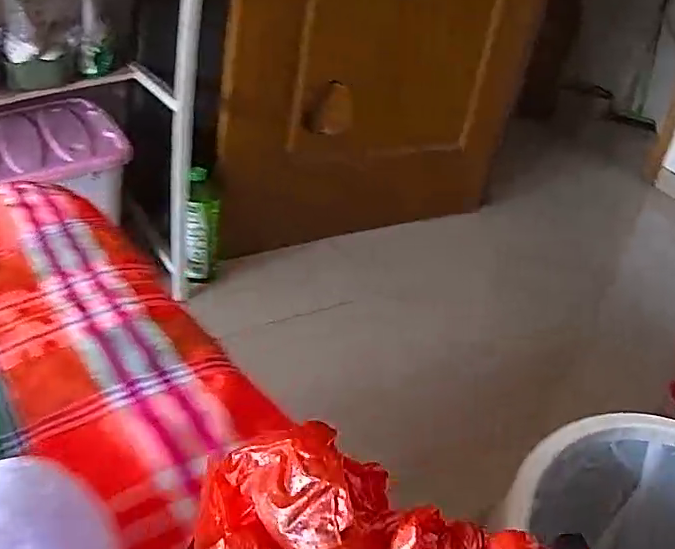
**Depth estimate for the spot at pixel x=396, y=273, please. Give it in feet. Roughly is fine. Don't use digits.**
Five feet

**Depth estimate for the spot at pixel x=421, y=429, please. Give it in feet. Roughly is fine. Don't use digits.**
Three feet

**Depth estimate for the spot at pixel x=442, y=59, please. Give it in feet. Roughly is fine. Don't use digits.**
Four feet

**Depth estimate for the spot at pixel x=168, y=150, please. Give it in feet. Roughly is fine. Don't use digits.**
Four feet

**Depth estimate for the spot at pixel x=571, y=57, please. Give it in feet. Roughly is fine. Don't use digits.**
Ten feet

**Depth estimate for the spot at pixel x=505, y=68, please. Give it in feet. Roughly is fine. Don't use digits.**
Five feet

